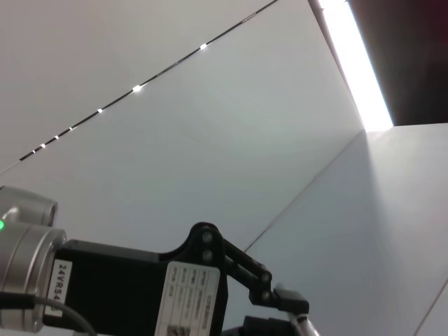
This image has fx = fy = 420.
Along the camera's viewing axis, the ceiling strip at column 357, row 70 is 2.2 metres out.
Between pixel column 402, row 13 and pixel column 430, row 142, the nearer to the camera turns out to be pixel column 430, row 142.
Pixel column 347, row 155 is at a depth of 1.0 metres.
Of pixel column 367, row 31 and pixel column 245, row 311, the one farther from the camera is pixel column 367, row 31.
